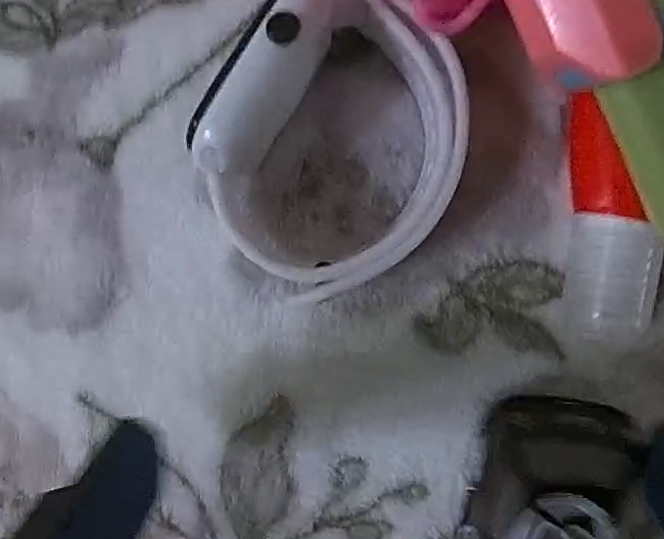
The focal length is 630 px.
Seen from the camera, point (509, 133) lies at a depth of 0.132 metres.
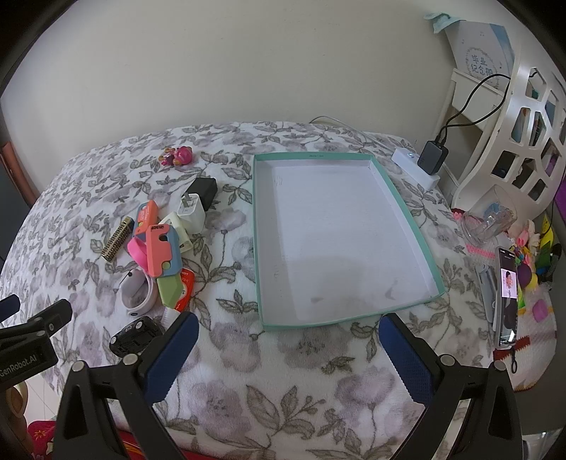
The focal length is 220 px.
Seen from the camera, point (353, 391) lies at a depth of 0.190 metres.
